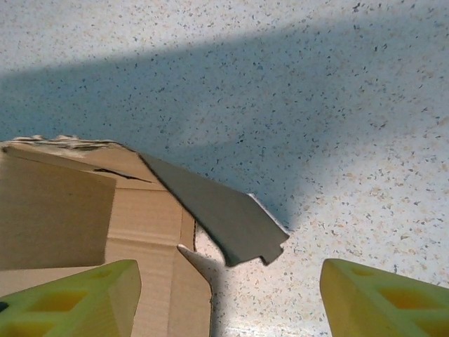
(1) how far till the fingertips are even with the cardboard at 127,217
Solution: 6.0 in
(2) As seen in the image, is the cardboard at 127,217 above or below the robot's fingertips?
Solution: above
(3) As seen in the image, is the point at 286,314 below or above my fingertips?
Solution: below
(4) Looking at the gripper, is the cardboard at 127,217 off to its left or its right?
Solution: left
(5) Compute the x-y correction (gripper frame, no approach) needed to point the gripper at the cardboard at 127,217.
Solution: left by 3.9 in, then down by 3.4 in
